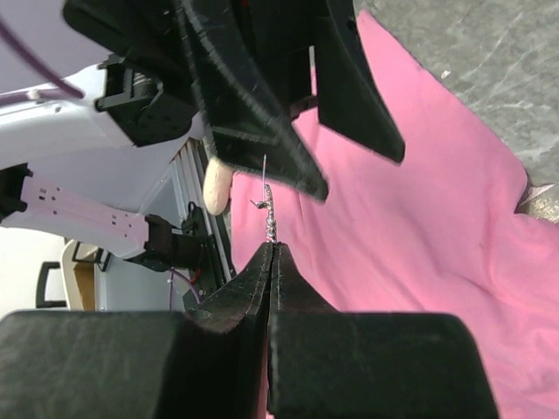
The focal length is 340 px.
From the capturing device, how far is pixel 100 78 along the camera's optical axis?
0.290 meters

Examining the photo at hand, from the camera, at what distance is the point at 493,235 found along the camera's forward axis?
333mm

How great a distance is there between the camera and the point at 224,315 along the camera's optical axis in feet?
0.244

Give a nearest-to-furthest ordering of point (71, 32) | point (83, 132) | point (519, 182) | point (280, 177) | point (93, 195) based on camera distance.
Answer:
point (280, 177) < point (83, 132) < point (519, 182) < point (71, 32) < point (93, 195)

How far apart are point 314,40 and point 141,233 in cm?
45.3

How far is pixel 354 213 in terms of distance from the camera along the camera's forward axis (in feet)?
1.491

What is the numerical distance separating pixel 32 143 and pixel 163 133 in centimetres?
11.9

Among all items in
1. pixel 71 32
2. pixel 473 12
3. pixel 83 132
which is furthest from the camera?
pixel 71 32

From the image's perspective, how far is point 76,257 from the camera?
121.6 cm

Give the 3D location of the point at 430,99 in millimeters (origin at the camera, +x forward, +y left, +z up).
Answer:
(415, -175, 132)

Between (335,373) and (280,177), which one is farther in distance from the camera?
(280,177)

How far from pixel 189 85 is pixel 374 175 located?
0.860ft

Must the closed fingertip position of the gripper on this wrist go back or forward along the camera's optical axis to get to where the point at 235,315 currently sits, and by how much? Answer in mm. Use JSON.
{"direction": "back", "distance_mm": 76}

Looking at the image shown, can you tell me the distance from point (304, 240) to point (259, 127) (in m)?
0.333

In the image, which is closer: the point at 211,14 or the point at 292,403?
the point at 292,403

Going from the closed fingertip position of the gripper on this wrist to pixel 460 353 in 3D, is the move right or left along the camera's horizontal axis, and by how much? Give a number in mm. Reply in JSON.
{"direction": "right", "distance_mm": 21}

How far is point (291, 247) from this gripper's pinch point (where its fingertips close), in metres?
0.370

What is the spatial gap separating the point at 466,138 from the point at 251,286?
0.363m

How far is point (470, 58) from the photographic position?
393 millimetres

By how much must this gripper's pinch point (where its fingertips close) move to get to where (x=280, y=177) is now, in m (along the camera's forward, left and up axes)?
(0.038, -0.002, 0.035)

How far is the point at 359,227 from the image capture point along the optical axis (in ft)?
1.458

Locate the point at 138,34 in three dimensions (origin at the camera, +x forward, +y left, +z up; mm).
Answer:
(226, 98, 115)

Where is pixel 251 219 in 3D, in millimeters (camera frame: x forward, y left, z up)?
(593, 61, -20)

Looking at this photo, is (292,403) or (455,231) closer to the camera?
(292,403)

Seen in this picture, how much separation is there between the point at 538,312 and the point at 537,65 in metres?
0.242

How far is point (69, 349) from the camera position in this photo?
0.032 meters

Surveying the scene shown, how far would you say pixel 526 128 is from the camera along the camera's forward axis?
0.339 metres
